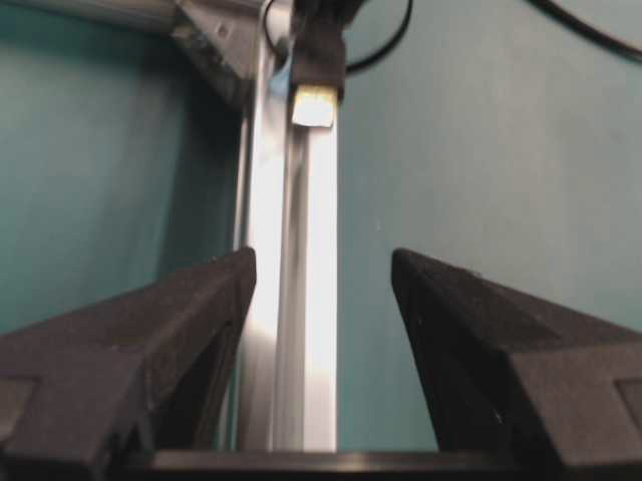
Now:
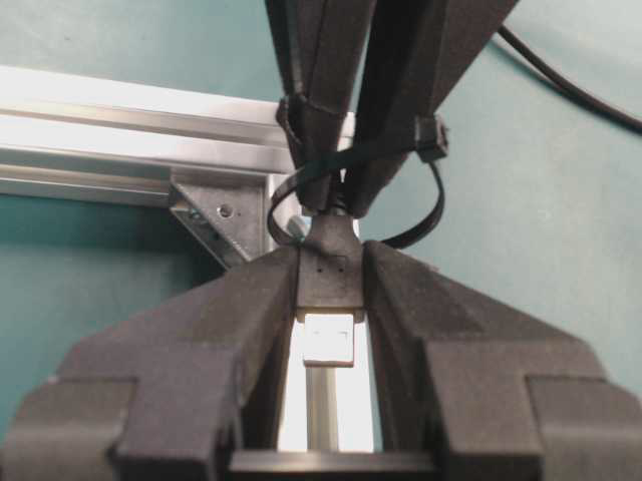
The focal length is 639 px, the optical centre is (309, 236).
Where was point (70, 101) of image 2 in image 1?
out of view
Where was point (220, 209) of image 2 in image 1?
[218, 29]
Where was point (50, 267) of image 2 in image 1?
[60, 72]
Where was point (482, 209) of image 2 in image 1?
[444, 79]
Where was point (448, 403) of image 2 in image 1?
on the gripper
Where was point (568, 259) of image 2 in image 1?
[515, 129]
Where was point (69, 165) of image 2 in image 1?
out of view
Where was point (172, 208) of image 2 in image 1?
[173, 34]
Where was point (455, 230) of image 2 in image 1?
[420, 93]
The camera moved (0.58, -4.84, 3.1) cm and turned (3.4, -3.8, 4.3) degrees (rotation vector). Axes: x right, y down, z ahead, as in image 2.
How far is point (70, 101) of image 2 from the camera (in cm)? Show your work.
Match in image 1: out of view, so can't triangulate
Depth by eye: about 19.8 cm
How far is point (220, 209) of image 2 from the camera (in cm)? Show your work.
Match in image 1: (218, 29)
Lens distortion: small
With the camera's turn undone = (218, 29) rotated by (-3.4, 3.8, -4.3) degrees = (249, 77)
Shift in y = 77 - 209 = -132 px
Pixels from centre = 77 - 236 = -159 px
Depth = (focal length * move down - pixels from centre * move ahead) / shift = (639 * (-4.84) - (-159) * 3.1) / (-132) = (-3092.76 - (-492.9)) / (-132) = -2599.86 / (-132) = 19.7 cm
